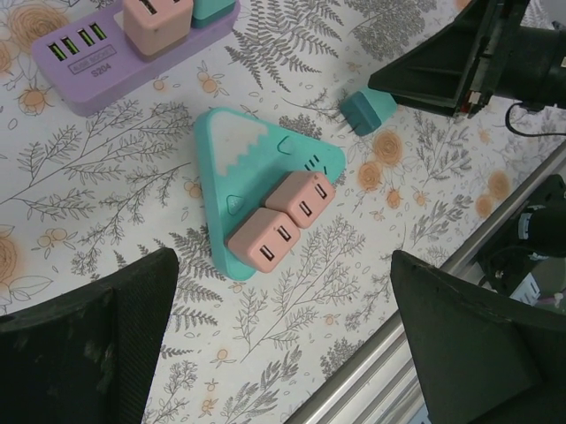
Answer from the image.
what's the real distance the floral tabletop at pixel [115, 194] to the socket at pixel [237, 152]
(1) 10.2 cm
(2) 21.9 cm
(3) 15.0 cm
(1) 10.2 cm
What's the 3D distance the spot at [363, 34] to the spot at [79, 215]?
(1) 72.9 cm
(2) 33.3 cm
(2) 33.3 cm
Depth reading at the spot at [124, 104]?
(1) 47.6 cm
(2) 27.7 cm
(2) 27.7 cm
Depth reading at the floral tabletop at pixel [115, 194]?
(1) 12.5 cm
(2) 18.4 cm
(3) 27.1 cm
(4) 8.5 cm
(3) 27.1 cm
The spot at [271, 218] is how far from the camera?
(1) 23.8 cm
(2) 4.3 cm
(3) 13.4 cm
(4) 7.6 cm
(1) 23.8 cm
Please report the distance between the lens and the socket at pixel [237, 152].
(1) 48.1 cm
(2) 26.5 cm
(2) 26.5 cm
Find the depth of the spot at [79, 215].
(1) 26.0 cm
(2) 13.0 cm
(1) 26.0 cm
Depth estimate for the spot at [446, 344], please.
(1) 15.0 cm
(2) 9.6 cm
(3) 6.1 cm
(4) 23.5 cm
(2) 9.6 cm
